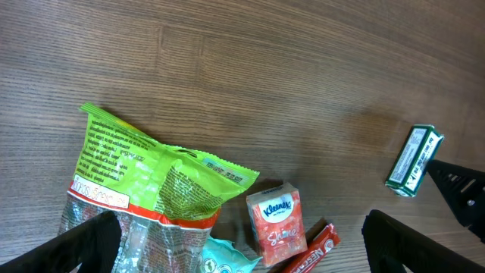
Which way does the red packet near (273, 204) slide in the picture if it's pulled away from the green packet near (167, 183), left or right?
Right

Once the image is turned upside down by a half-turn rotation, is the red packet near (273, 204) on the right or left of the green packet near (167, 183)?
Left

